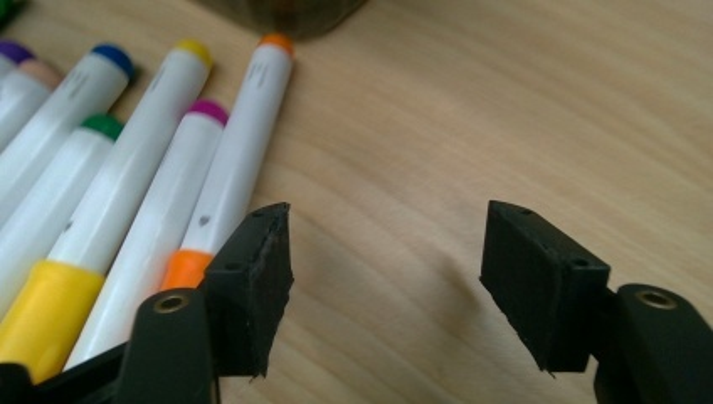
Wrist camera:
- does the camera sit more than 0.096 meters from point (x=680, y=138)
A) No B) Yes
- B) Yes
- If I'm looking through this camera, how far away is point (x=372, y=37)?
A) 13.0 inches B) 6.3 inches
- B) 6.3 inches
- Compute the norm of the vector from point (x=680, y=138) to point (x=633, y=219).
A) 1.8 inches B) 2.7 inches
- A) 1.8 inches
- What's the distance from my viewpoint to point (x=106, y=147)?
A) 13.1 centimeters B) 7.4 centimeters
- A) 13.1 centimeters
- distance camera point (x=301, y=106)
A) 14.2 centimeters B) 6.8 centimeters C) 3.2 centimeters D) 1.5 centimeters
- A) 14.2 centimeters
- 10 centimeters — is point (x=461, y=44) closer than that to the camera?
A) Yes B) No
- B) No
